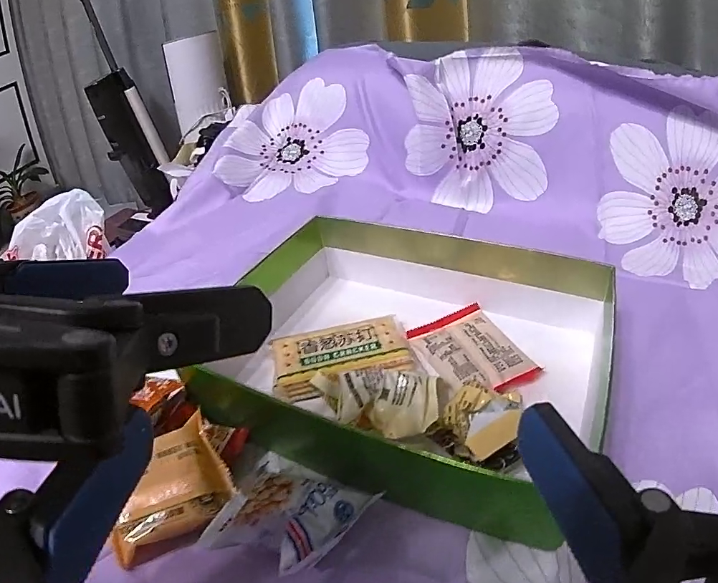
Q1. Report the depth value at the point at 166,346. Report lengths in meters. Digits only.
A1. 0.087

Q2. Report the depth value at the point at 25,273. Report lengths in meters. Digits only.
A2. 0.132

Q3. Report the depth value at the point at 221,156. Report lengths in meters. Digits only.
A3. 0.625

Q4. Report the depth value at the point at 275,439. Report lengths in meters. Digits only.
A4. 0.264

Q5. Report the depth value at the point at 470,157. Report lengths in meters. Digits only.
A5. 0.551

Q6. Report the depth value at the point at 71,243. Report lengths in meters. Digits only.
A6. 0.731

